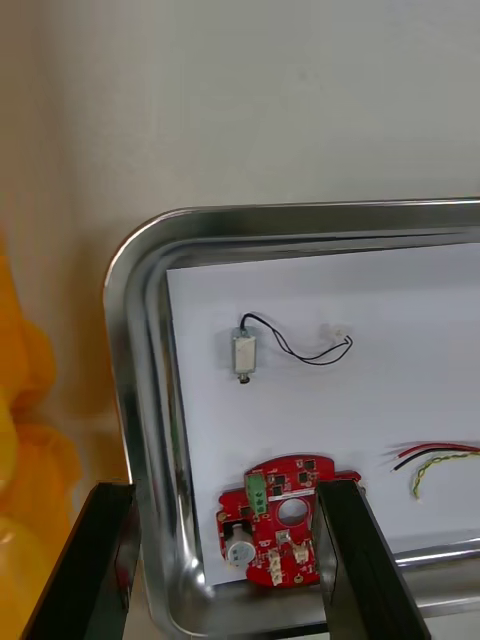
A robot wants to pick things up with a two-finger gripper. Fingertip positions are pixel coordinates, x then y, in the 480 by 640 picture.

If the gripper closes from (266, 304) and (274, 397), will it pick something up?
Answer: No

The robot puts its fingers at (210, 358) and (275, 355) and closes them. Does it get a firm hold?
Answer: Yes

